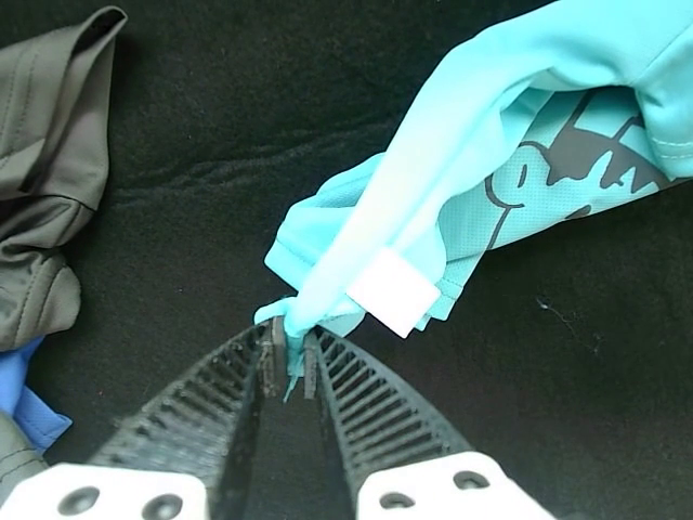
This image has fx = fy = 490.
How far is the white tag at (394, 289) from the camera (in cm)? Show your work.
Real size: about 1.6 cm
Opposite edges: (374, 316), (412, 268)
Apparent size = sqrt((412 - 374)^2 + (316 - 268)^2) = 61 px
Depth = focal length * real size / apparent size = 490 * 1.6 / 61 = 12.9 cm
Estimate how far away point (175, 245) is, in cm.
22.4
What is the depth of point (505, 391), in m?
0.226
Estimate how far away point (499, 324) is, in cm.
22.4
